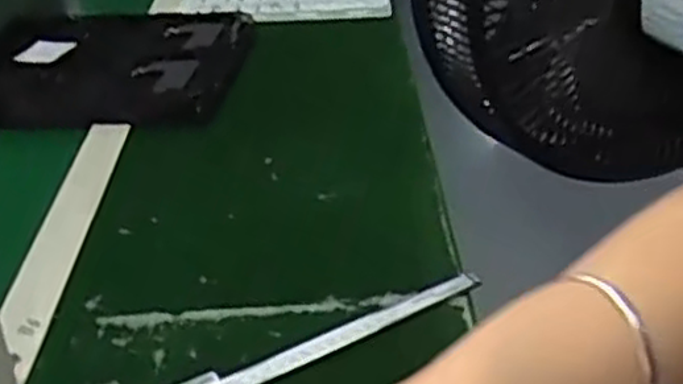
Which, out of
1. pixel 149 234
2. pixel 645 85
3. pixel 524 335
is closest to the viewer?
pixel 524 335

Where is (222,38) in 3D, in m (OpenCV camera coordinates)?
(-0.138, -0.177, 1.080)

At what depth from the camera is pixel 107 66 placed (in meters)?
1.013

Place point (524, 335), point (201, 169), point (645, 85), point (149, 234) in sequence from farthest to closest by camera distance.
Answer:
point (201, 169) > point (149, 234) > point (645, 85) > point (524, 335)

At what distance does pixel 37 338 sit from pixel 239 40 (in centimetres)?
54.3

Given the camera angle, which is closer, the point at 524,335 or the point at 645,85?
the point at 524,335

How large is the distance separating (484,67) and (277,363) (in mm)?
235

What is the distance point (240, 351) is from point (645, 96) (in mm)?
318

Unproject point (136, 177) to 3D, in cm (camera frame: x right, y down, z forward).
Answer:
(-18.3, -1.3, 83.0)

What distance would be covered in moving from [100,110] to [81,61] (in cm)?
9.4

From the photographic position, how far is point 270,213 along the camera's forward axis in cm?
78.2

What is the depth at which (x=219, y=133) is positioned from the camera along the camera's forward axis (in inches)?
35.90

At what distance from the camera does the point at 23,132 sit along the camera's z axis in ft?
3.076

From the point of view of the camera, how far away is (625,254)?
35.7 centimetres

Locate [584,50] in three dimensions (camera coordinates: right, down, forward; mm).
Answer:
(160, -93, 604)

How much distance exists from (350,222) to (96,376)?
25.6 centimetres

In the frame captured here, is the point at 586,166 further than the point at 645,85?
Yes

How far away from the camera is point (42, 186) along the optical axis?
3.029 feet

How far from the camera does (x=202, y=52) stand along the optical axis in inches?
40.71

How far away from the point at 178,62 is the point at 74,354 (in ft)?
1.466

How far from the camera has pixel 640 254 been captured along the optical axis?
357mm

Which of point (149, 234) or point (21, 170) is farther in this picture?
point (21, 170)

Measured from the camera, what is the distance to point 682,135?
62.4 cm
